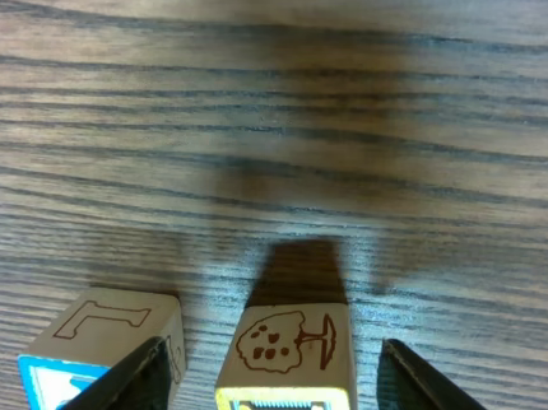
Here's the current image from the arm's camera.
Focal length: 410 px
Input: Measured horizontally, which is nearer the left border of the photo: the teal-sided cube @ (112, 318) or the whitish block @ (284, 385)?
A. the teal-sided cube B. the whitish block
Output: A. the teal-sided cube
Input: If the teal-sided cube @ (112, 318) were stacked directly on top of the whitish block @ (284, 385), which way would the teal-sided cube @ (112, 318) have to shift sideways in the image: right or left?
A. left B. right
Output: B. right
